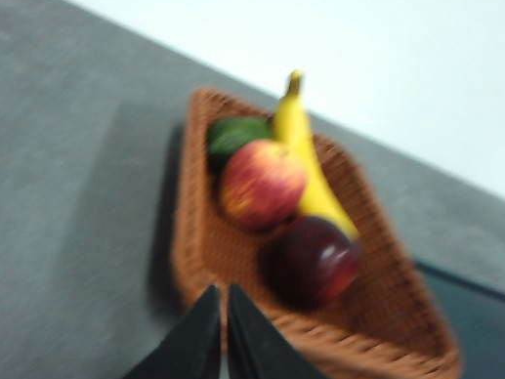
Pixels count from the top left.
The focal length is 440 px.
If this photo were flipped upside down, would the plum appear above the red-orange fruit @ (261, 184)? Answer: yes
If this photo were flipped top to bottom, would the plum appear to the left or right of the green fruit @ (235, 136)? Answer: right
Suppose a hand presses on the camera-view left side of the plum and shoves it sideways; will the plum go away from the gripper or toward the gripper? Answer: away from the gripper
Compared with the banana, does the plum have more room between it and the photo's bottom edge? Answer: no
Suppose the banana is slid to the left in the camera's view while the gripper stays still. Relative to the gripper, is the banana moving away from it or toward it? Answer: toward it
